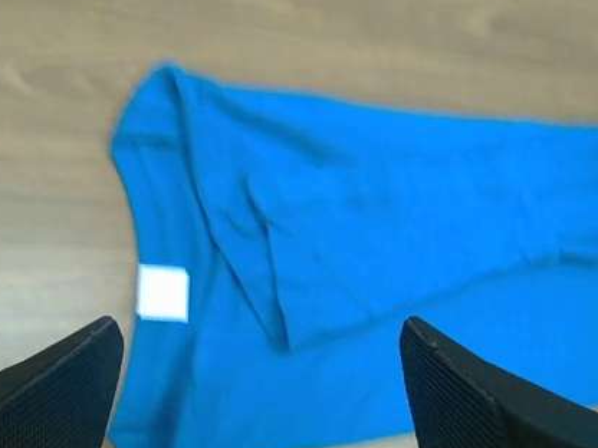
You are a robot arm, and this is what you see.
4 centimetres wide hole, the white label pass or not
Yes or no?

yes

how far apart the shirt @ (421, 239) and the white label @ (163, 293)
Use cm. Round it.

15

the white label vs the shirt, which is further away

shirt

